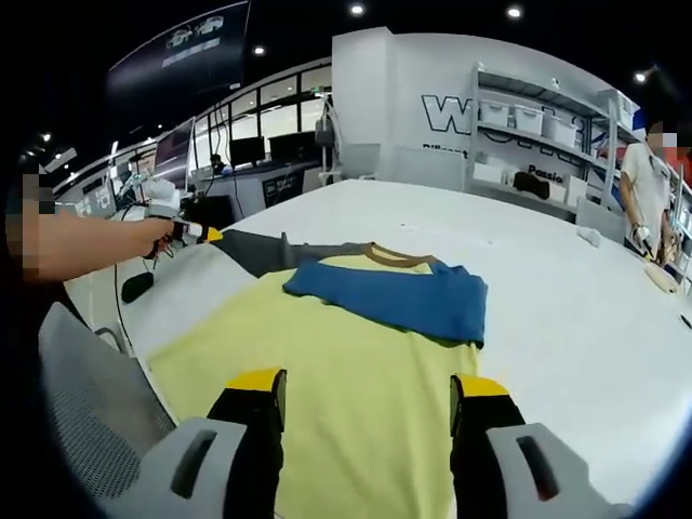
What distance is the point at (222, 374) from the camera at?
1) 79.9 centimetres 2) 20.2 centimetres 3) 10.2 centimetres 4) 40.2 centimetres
2
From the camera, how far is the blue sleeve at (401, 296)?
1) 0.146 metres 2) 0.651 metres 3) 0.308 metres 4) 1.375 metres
3
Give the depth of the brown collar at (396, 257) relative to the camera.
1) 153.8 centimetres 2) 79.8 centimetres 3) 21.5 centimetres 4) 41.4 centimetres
4
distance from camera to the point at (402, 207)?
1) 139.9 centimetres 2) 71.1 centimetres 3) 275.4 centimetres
2
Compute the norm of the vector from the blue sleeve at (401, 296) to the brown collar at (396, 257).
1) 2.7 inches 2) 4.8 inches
2
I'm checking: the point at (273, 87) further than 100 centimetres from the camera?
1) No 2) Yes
2
